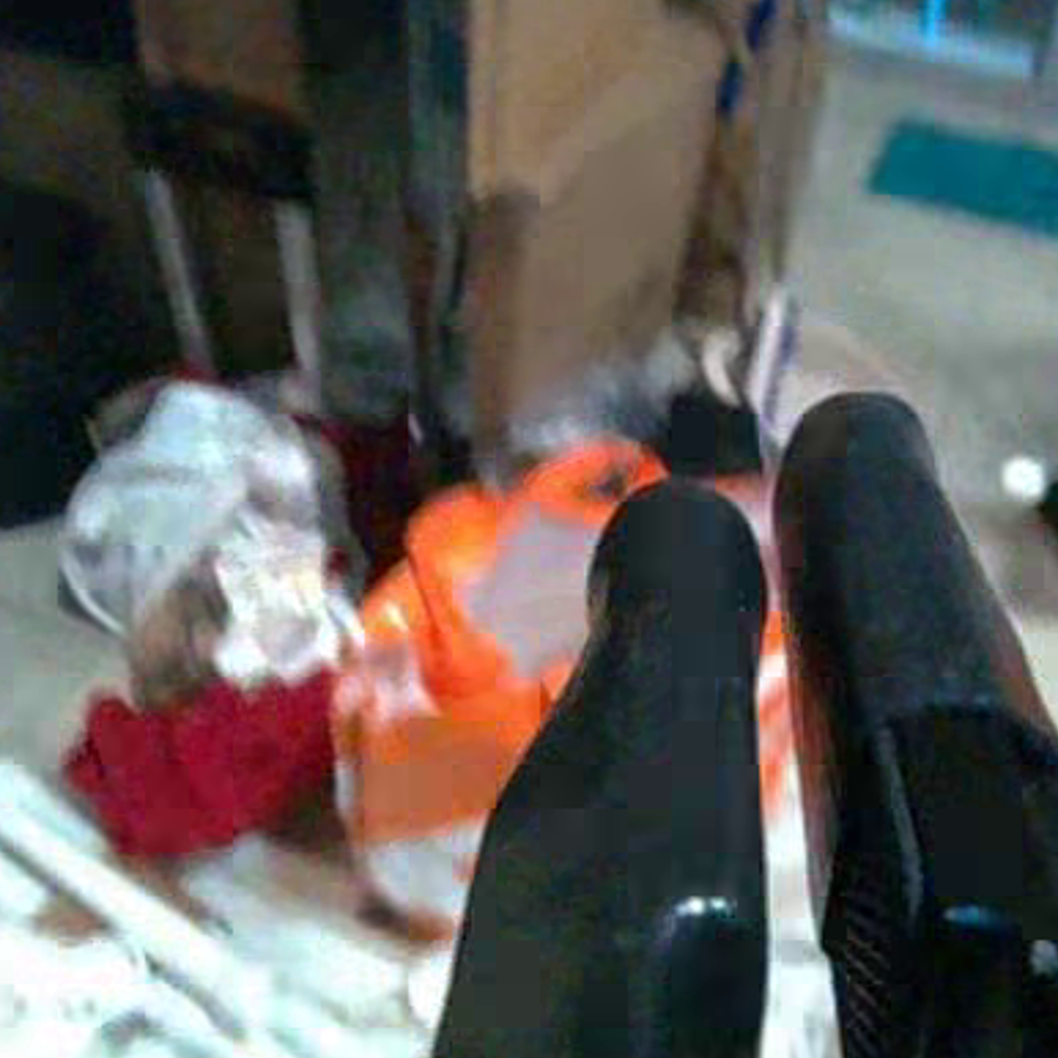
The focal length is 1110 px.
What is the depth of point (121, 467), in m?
0.888
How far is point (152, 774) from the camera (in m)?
0.787
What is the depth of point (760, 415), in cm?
115.9
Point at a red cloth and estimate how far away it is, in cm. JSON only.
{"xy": [182, 779], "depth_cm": 78.7}
